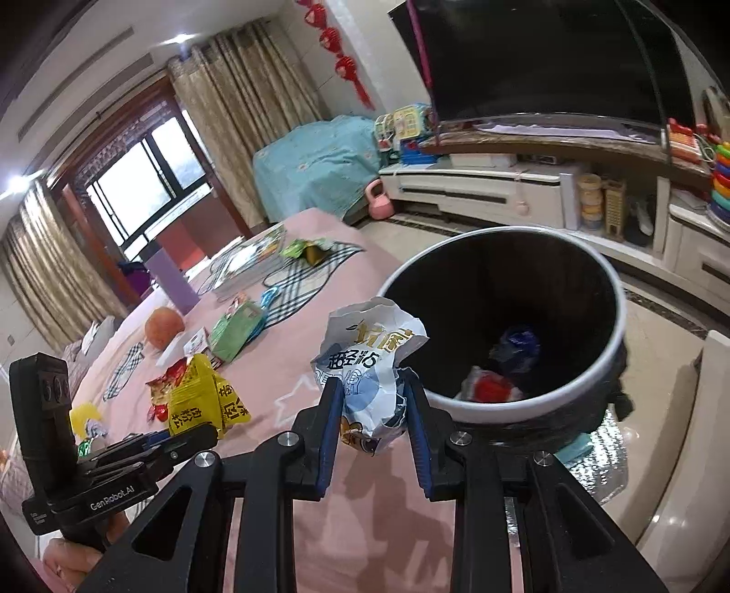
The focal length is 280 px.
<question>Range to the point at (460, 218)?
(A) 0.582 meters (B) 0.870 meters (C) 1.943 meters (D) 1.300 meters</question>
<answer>D</answer>
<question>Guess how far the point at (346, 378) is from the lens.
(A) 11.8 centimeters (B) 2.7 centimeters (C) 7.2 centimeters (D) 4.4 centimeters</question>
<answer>A</answer>
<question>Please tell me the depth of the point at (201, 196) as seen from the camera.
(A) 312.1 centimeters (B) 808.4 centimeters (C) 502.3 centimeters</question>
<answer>A</answer>
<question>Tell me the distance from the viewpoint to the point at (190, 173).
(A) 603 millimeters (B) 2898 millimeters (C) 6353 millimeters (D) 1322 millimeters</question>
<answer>B</answer>
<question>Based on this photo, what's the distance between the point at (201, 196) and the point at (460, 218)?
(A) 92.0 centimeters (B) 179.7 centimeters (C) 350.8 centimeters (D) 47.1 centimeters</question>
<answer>C</answer>
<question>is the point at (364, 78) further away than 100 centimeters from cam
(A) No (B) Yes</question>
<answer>B</answer>
